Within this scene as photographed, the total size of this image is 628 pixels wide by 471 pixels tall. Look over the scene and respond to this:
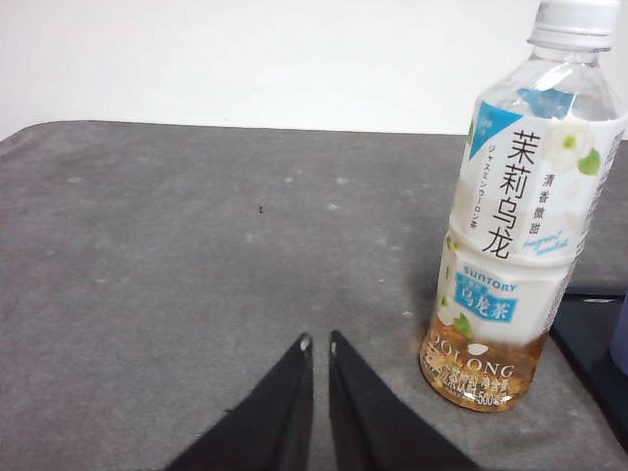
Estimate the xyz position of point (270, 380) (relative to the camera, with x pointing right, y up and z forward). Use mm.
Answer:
(-9, -30, 94)

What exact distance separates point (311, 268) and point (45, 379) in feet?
0.656

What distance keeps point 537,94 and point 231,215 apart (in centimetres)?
32.8

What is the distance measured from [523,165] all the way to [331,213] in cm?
28.7

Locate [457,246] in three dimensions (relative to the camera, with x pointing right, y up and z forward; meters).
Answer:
(0.073, -0.006, 0.229)

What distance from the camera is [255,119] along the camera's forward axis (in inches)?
27.51

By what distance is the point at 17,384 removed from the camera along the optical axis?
0.888 ft

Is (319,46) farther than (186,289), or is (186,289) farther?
(319,46)

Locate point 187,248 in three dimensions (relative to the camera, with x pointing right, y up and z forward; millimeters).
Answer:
(-112, -12, 403)

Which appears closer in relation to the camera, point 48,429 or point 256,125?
point 48,429

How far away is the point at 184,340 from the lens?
12.03 inches

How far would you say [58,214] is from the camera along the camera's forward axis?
0.449 m

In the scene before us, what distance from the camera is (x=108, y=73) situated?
2.173 feet

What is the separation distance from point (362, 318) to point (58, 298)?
0.225 metres

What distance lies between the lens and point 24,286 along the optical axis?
350 mm

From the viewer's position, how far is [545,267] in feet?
0.697

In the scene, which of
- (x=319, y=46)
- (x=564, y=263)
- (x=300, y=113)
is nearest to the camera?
(x=564, y=263)

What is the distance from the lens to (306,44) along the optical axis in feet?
2.122

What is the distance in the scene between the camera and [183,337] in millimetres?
308

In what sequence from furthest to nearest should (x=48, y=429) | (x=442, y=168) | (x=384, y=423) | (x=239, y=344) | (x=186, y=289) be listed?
(x=442, y=168)
(x=186, y=289)
(x=239, y=344)
(x=48, y=429)
(x=384, y=423)

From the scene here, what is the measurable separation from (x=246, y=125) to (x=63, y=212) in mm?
323

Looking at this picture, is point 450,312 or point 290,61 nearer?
point 450,312

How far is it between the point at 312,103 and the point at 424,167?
207 millimetres
